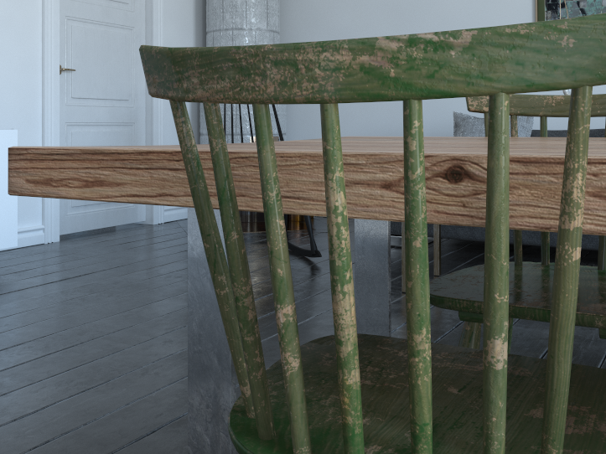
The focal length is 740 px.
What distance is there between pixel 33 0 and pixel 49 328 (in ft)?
8.44

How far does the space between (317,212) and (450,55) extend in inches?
9.5

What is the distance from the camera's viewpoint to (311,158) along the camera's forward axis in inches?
28.5

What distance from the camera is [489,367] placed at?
607 millimetres

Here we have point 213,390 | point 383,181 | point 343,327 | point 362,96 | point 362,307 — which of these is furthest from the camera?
point 362,307

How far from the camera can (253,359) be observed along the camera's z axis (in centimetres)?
72

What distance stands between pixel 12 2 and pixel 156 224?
6.51 feet

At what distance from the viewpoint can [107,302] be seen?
317 centimetres

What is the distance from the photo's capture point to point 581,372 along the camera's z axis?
3.10 ft

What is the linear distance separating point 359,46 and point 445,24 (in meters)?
5.15

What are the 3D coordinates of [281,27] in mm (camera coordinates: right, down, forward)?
(-183, -1686, 6092)

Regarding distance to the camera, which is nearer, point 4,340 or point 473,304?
point 473,304

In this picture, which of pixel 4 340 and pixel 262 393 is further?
pixel 4 340

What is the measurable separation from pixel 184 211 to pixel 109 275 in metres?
2.22

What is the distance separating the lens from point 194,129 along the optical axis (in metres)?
5.99

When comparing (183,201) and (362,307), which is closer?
(183,201)

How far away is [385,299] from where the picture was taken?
1644mm

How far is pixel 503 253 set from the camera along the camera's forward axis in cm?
57

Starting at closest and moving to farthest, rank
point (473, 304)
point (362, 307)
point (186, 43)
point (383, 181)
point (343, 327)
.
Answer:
1. point (343, 327)
2. point (383, 181)
3. point (473, 304)
4. point (362, 307)
5. point (186, 43)

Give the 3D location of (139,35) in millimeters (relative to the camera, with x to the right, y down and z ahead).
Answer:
(-1234, -1436, 5401)

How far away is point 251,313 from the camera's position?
710 millimetres

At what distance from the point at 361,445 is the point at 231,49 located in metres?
0.35

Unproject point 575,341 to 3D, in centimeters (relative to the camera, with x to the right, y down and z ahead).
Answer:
(94, 39, 266)
